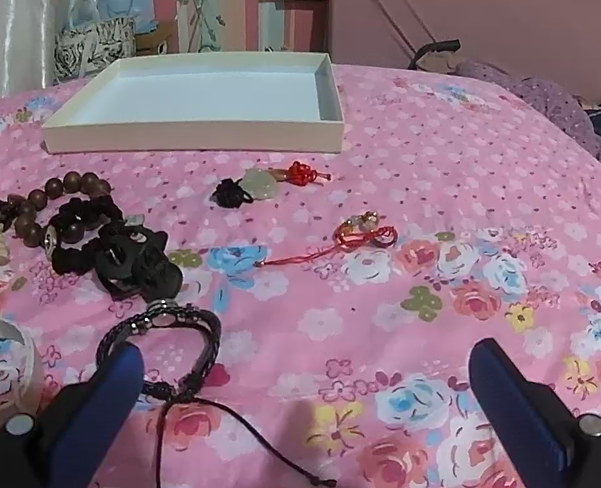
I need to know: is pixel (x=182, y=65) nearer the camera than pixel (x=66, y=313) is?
no

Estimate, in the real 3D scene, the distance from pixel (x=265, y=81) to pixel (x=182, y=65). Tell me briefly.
Around 13.6 cm.

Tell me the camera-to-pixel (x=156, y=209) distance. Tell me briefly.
Roughly 30.8 cm from the viewpoint.

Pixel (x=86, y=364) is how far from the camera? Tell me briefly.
About 20.0 cm from the camera.

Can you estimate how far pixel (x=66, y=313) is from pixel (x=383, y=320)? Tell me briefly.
Looks like 20.3 cm.

